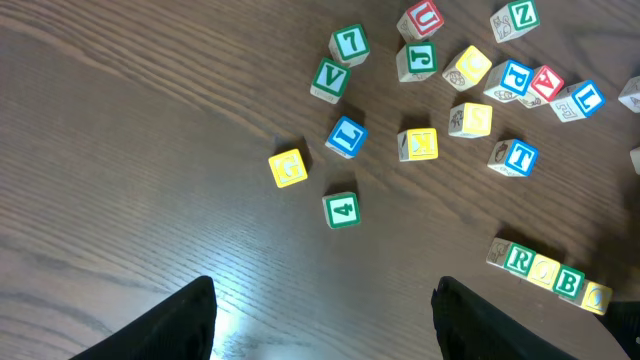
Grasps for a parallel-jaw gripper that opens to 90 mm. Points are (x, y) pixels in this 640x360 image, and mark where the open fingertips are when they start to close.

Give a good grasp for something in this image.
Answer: [[443, 55], [479, 87]]

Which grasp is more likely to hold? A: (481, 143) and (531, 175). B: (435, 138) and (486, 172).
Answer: A

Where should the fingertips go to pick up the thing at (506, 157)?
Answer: [[498, 125], [510, 193]]

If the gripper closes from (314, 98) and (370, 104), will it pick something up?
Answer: No

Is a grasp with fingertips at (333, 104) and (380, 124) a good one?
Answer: No

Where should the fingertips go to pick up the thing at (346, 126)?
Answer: [[321, 127], [366, 151]]

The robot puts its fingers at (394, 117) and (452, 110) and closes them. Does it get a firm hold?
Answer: No

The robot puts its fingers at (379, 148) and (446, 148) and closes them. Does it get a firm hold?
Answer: Yes

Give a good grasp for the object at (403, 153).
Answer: [[381, 155], [444, 137]]

